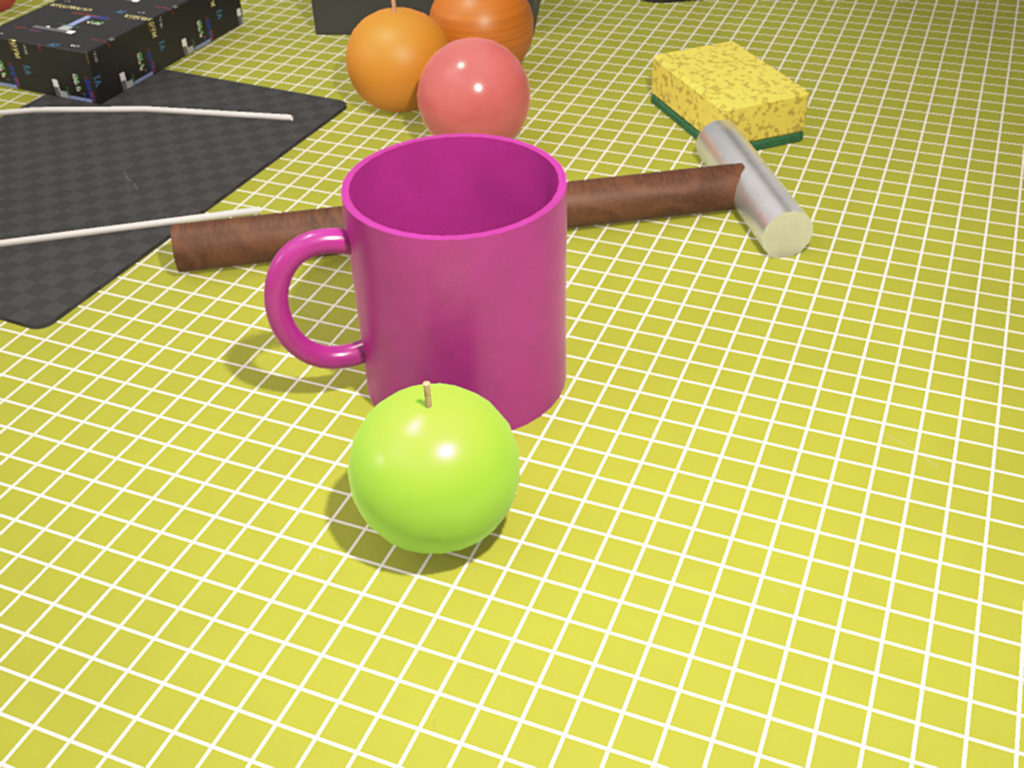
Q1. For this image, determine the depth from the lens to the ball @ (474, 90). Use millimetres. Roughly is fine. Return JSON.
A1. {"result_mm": 620}

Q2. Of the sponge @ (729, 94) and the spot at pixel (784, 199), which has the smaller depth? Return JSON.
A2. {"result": "spot at pixel (784, 199)"}

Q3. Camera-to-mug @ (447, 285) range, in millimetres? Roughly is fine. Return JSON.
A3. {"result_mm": 413}

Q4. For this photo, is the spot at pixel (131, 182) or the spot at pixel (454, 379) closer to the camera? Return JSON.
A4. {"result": "spot at pixel (454, 379)"}

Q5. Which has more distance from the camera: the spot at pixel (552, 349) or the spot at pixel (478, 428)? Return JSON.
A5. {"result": "spot at pixel (552, 349)"}

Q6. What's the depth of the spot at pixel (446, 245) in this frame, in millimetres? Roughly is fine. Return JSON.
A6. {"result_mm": 403}

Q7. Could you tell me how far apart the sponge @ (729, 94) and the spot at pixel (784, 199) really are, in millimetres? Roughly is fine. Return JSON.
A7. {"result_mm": 118}

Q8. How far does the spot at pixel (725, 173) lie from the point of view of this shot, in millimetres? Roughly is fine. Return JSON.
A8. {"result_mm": 587}

